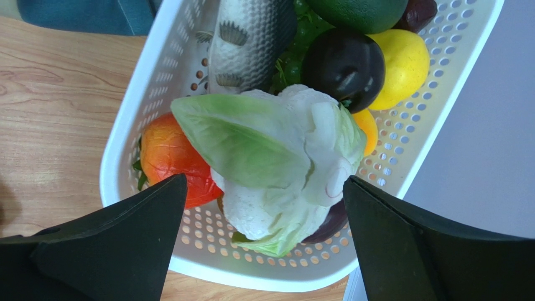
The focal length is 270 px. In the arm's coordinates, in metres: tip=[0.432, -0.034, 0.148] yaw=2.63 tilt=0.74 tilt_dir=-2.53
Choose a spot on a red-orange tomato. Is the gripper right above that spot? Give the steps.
Red-orange tomato: at (169, 157)
Going straight down, the gripper lands at: (262, 180)
Gap right in the image ≈ -0.047 m
Gap up in the image ≈ 0.006 m
Image right, in the arm's axes = (cos(yaw), sin(yaw)) = (cos(2.63), sin(2.63)) = (-0.872, 0.490)
Image up, in the arm's axes = (-sin(yaw), cos(yaw)) = (-0.490, -0.872)
Move = gap right × image right + gap up × image up = -0.047 × (-0.872, 0.490) + 0.006 × (-0.490, -0.872) = (0.038, -0.028) m
Goal = tip + move = (0.432, -0.034) + (0.038, -0.028) = (0.470, -0.062) m
Length of the move = √(0.038² + (-0.028)²) = 0.047 m
Lined up (within 0.02 m)? 0.047 ≥ 0.02, so no
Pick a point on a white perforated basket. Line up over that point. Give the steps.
White perforated basket: at (209, 259)
Going straight down, the gripper lands at: (262, 180)
Gap right in the image ≈ -0.026 m
Gap up in the image ≈ -0.076 m
Image right, in the arm's axes = (cos(yaw), sin(yaw)) = (cos(2.63), sin(2.63)) = (-0.872, 0.490)
Image up, in the arm's axes = (-sin(yaw), cos(yaw)) = (-0.490, -0.872)
Move = gap right × image right + gap up × image up = -0.026 × (-0.872, 0.490) + (-0.076) × (-0.490, -0.872) = (0.060, 0.054) m
Goal = tip + move = (0.432, -0.034) + (0.060, 0.054) = (0.492, 0.020) m
Length of the move = √(0.060² + 0.054²) = 0.081 m
Lined up already (within 0.02 m)? 0.081 ≥ 0.02, so no
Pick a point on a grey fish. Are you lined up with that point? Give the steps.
Grey fish: at (251, 36)
Going straight down, the gripper lands at: (262, 180)
Gap right in the image ≈ 0.014 m, after correcting for the viewing angle (in raw pixels, the point is left of the landing spot)
Gap up in the image ≈ 0.085 m
Image right, in the arm's axes = (cos(yaw), sin(yaw)) = (cos(2.63), sin(2.63)) = (-0.872, 0.490)
Image up, in the arm's axes = (-sin(yaw), cos(yaw)) = (-0.490, -0.872)
Move = gap right × image right + gap up × image up = 0.014 × (-0.872, 0.490) + 0.085 × (-0.490, -0.872) = (-0.054, -0.067) m
Goal = tip + move = (0.432, -0.034) + (-0.054, -0.067) = (0.378, -0.101) m
Length of the move = √((-0.054)² + (-0.067)²) = 0.086 m
Lined up (within 0.02 m)? 0.086 ≥ 0.02, so no
